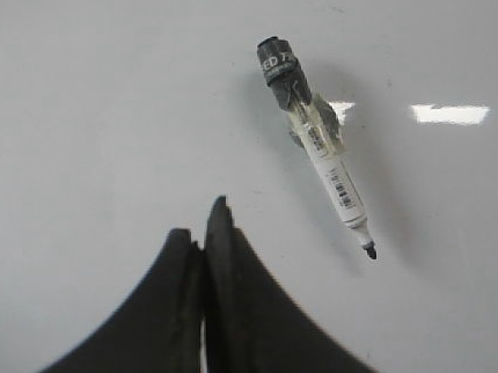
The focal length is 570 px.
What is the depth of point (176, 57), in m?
0.36
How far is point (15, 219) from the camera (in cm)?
35.7
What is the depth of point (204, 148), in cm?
35.2
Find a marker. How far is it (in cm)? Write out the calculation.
Location: (314, 123)
Endpoints: (267, 38), (367, 219)
Apparent size = sqrt((367 - 267)^2 + (219 - 38)^2) = 207 px
Real size ≈ 11.8 cm
Distance = focal length * real size / apparent size = 570 * 11.8 / 207 = 32.5 cm
